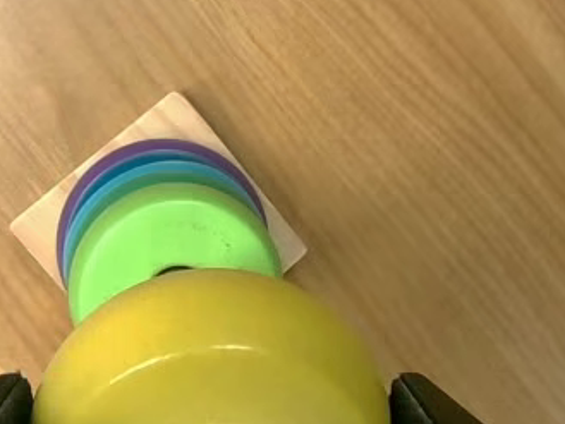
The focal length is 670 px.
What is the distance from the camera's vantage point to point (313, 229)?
0.291 m

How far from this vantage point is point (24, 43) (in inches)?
10.01

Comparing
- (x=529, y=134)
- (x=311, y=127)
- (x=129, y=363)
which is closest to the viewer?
(x=129, y=363)

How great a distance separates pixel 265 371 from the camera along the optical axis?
3.19 inches

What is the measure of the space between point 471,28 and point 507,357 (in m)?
0.150

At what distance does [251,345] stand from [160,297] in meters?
0.015

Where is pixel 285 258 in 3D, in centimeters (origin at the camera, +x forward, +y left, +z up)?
(26.9, -0.1, -1.8)

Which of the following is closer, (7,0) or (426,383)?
(426,383)

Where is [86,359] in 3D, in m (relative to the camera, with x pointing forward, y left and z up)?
(0.083, 0.025, -0.019)

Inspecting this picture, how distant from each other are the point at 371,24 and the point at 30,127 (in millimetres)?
150

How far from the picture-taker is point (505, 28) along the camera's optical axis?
11.81 inches

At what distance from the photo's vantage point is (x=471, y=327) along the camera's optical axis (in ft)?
1.031

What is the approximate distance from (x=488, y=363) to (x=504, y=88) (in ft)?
0.407

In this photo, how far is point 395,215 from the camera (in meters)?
0.299

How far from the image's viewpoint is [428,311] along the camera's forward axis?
0.308 metres

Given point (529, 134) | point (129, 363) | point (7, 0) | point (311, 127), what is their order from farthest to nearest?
1. point (529, 134)
2. point (311, 127)
3. point (7, 0)
4. point (129, 363)

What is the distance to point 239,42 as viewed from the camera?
0.899 feet

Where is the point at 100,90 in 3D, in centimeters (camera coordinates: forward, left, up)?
(26.3, 7.4, 5.0)

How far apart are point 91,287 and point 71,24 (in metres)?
0.143

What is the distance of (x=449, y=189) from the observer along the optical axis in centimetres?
30.3

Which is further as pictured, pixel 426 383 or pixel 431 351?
pixel 431 351

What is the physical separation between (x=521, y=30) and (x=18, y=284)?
0.243 meters
